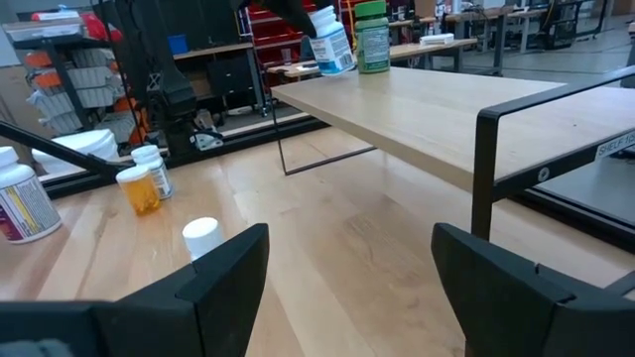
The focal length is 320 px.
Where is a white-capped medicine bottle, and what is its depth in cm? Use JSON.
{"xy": [329, 44], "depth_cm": 42.8}
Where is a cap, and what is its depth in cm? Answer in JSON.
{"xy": [7, 153], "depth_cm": 42.5}
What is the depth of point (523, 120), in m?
0.202
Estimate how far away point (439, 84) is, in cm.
34.4
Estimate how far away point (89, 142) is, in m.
1.942
